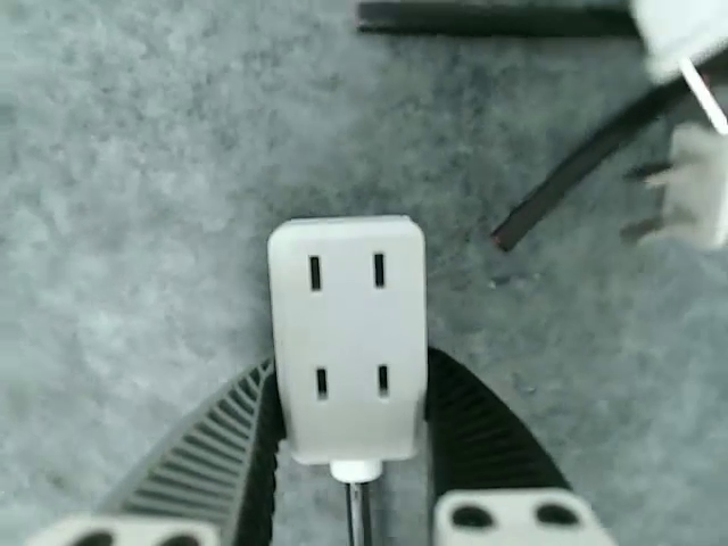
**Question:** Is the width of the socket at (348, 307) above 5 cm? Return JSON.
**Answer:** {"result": false}

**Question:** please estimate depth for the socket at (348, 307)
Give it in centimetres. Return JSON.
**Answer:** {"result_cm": 9.3}

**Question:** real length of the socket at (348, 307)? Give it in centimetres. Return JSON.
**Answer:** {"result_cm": 4.8}

